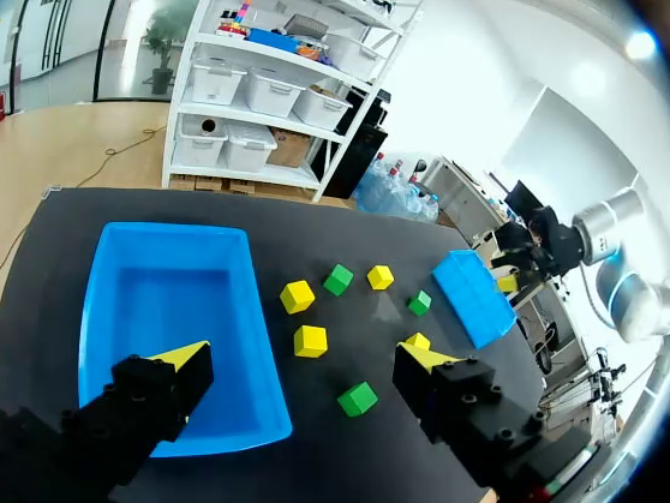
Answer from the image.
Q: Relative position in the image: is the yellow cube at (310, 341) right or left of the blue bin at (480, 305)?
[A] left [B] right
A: A
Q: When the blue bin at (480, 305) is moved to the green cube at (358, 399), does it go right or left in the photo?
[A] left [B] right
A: A
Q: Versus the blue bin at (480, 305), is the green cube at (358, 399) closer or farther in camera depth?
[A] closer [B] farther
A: A
